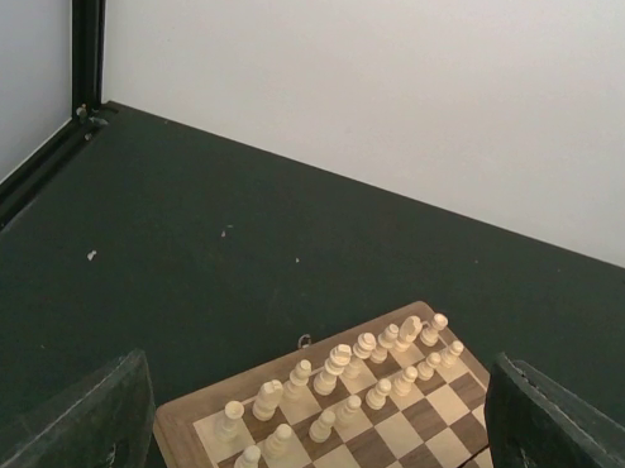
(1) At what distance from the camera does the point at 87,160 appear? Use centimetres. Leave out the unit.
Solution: 56.9
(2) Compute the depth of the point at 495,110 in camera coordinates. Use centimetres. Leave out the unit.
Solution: 64.0
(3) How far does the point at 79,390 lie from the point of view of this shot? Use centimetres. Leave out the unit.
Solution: 7.7
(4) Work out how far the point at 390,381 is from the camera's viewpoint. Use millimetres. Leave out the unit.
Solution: 400
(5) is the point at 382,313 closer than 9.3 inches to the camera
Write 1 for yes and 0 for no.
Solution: 0
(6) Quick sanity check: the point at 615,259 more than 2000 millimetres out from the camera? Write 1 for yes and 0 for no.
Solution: 0
